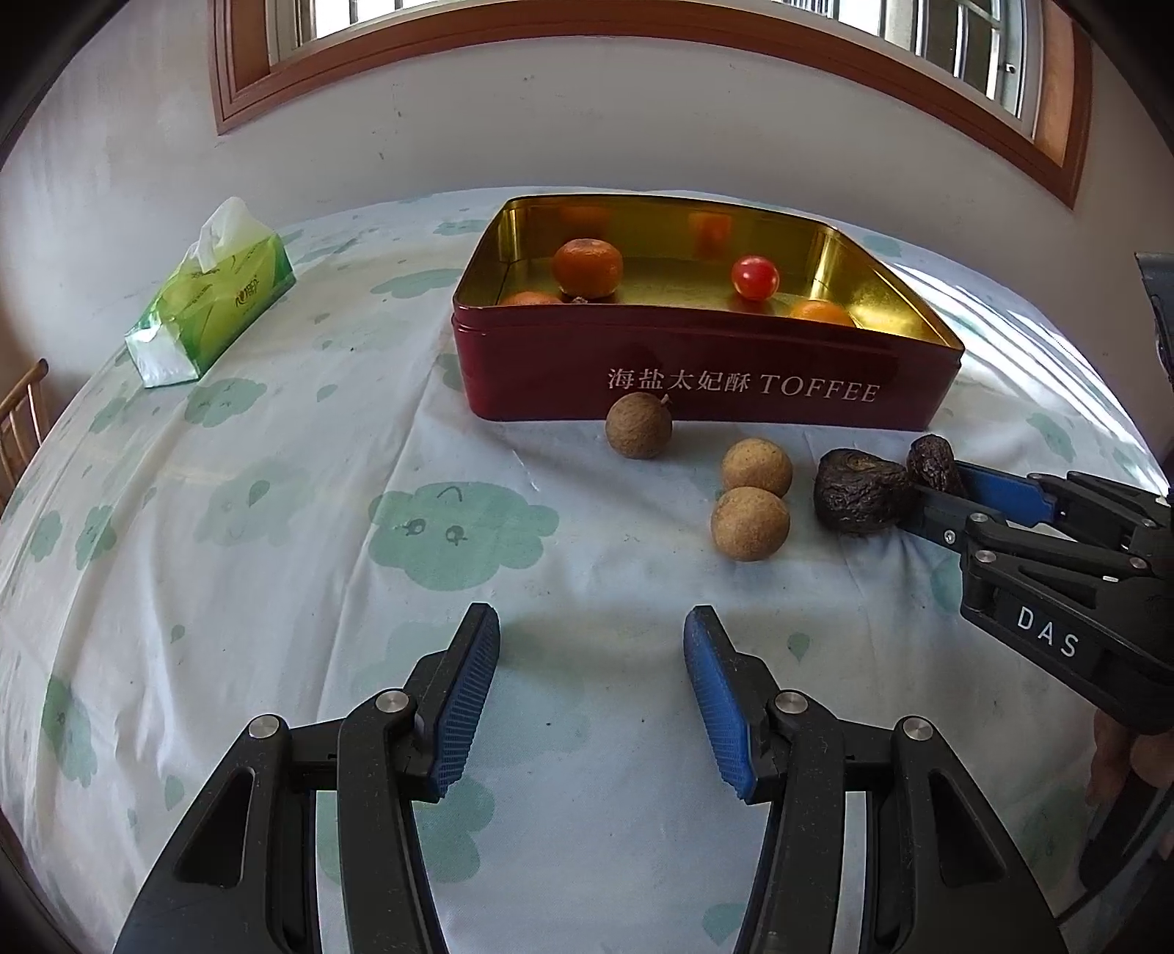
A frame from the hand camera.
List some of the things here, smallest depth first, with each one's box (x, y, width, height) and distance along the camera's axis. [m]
brown longan fruit: [710, 487, 80, 74], 0.128 m
brown longan fruit: [721, 437, 72, 61], 0.141 m
red toffee tin box: [453, 194, 510, 237], 0.151 m
brown longan fruit: [605, 391, 67, 68], 0.154 m
red cherry tomato: [731, 255, 49, 47], 0.241 m

